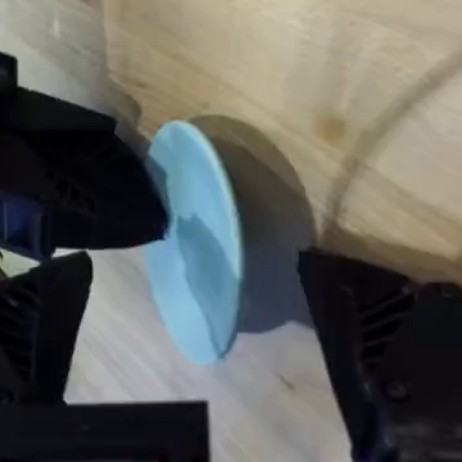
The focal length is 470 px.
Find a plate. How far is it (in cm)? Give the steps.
Pixel: (199, 257)
Edges: (193, 126), (193, 361)
Span in pixels = 361 - 126 = 235 px
Real span ≈ 11.3 cm
Depth = focal length · real span / span in pixels = 470 · 11.3 / 235 = 22.6 cm
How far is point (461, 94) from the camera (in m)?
0.148
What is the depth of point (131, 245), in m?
0.239
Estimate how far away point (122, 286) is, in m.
0.323
